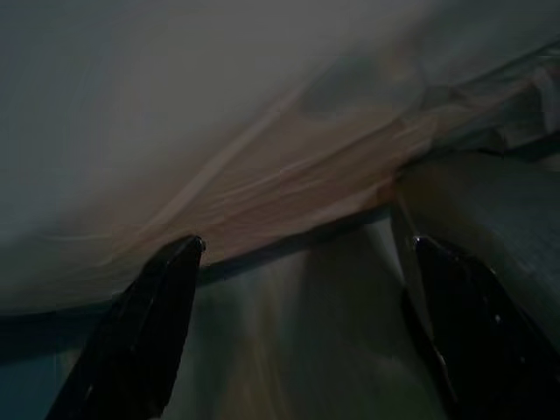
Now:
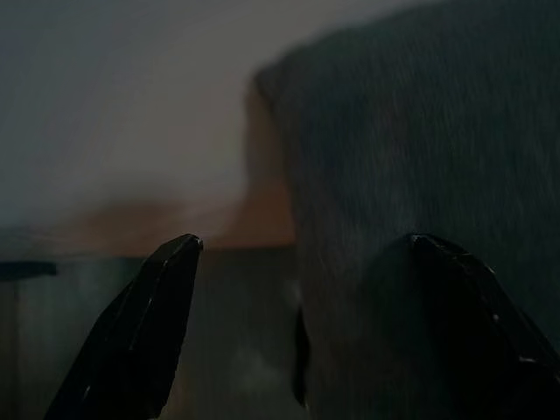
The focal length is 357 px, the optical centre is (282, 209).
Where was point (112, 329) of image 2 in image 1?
on the gripper
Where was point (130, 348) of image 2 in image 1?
on the gripper
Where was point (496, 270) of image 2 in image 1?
on the gripper
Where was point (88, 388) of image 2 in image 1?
on the gripper
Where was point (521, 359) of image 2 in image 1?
on the gripper
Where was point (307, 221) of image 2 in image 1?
moved
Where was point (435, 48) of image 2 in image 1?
out of view
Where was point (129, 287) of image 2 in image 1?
on the gripper
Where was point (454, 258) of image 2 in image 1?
on the gripper
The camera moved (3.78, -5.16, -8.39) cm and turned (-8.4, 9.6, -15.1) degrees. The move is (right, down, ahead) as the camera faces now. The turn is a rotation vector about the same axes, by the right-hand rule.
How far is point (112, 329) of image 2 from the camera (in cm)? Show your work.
Same point in image 1: it moves with the camera, so can't triangulate
Estimated depth ≈ 6.8 cm
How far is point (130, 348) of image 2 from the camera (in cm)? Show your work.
Same point in image 1: it moves with the camera, so can't triangulate
Estimated depth ≈ 7.0 cm
